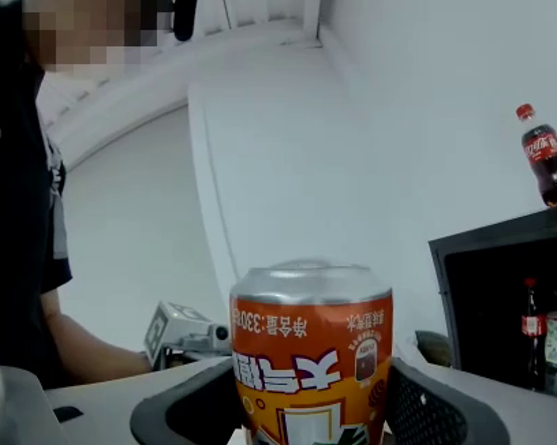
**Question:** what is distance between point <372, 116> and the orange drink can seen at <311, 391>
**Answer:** Approx. 1332 millimeters

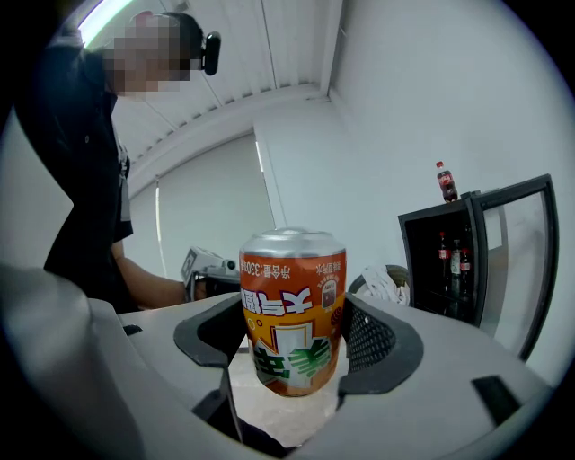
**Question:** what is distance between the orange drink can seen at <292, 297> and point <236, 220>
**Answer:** Approx. 1533 millimeters

